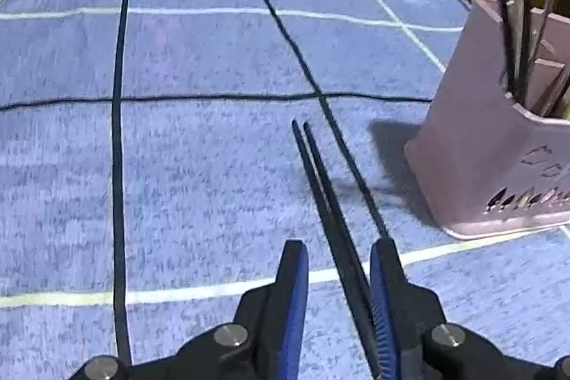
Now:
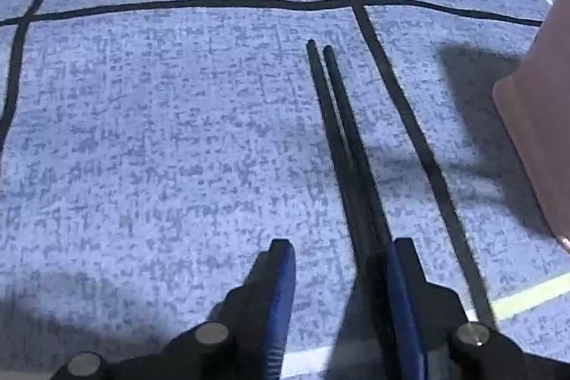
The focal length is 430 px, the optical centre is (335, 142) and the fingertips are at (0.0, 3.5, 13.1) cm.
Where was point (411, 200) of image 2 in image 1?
[353, 205]
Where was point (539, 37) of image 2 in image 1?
[431, 109]
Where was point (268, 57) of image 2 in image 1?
[271, 130]
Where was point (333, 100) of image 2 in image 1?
[310, 153]
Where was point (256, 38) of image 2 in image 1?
[263, 120]
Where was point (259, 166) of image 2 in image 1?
[273, 188]
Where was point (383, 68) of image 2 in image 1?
[337, 136]
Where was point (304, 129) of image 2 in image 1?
[294, 169]
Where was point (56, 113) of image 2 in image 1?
[151, 159]
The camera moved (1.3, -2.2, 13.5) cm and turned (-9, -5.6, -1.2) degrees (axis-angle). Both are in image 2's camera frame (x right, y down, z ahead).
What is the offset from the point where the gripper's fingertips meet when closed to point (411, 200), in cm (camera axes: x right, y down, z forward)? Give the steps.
Same point in image 1: (353, 205)
Lens distortion: small
Corrected for the turn = (353, 205) rotated by (9, 5.6, 1.2) degrees = (394, 138)
Disparity in y = 138 - 200 = -62 px
Pixels from centre = 138 - 142 = -4 px
Depth = (focal length * move down - pixels from centre * move ahead) / disparity = (430 * (-2.2) - (-4) * 13.5) / (-62) = (-946 - (-54)) / (-62) = -892 / (-62) = 14.4 cm
Right of the camera = (x - centre x) * depth / focal length = (411 - 335) * 14.4 / 430 = 2.5 cm
Down from the camera = (y - centre y) * depth / focal length = (200 - 142) * 14.4 / 430 = 1.9 cm
From the fingertips = (right, down, depth) - fingertips = (2.5, 1.9, 14.4) - (0.0, 3.5, 13.1) = (2.5, -1.6, 1.3) cm
Would closing now pinch that exact spot? no
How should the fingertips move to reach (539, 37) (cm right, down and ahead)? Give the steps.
Same point in image 1: (431, 109)
Lens distortion: too large to triangulate
Depth by eye ≈ 16.7 cm
Right of the camera ≈ 8.8 cm
Down from the camera ≈ -4.5 cm
From the fingertips = (right, down, depth) - fingertips = (8.8, -4.5, 16.7) - (0.0, 3.5, 13.1) = (8.8, -8.0, 3.6) cm
Would closing now pinch that exact spot? no
